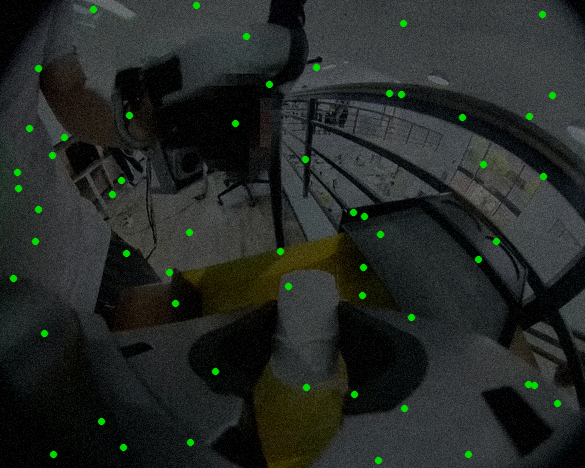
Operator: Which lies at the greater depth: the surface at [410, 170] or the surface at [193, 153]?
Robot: the surface at [410, 170]
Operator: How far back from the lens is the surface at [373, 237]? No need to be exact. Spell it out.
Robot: fifteen centimetres
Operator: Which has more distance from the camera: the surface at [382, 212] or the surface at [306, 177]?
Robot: the surface at [306, 177]
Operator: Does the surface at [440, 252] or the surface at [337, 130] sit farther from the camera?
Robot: the surface at [337, 130]
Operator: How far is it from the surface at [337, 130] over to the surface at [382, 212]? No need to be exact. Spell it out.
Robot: seventy-five centimetres
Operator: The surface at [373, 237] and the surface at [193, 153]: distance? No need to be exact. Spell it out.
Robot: nineteen centimetres
